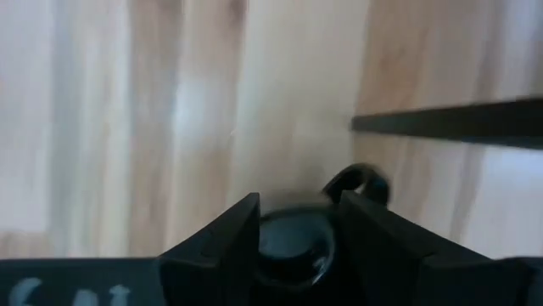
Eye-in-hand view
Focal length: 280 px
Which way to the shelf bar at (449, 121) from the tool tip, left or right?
right
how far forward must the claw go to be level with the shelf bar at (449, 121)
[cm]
0.9 cm
